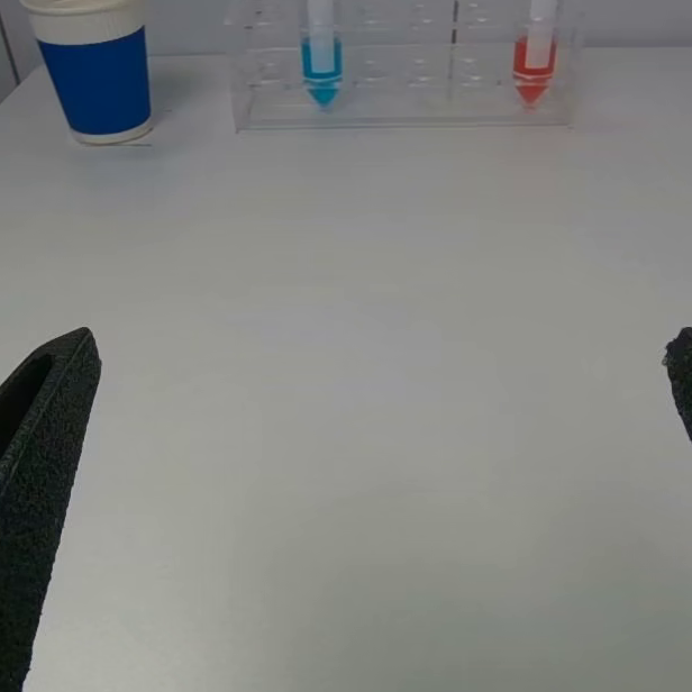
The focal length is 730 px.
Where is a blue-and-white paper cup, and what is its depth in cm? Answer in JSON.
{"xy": [87, 11], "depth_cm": 44.4}
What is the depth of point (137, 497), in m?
0.269
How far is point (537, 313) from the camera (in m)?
0.345
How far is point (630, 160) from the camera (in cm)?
46.5
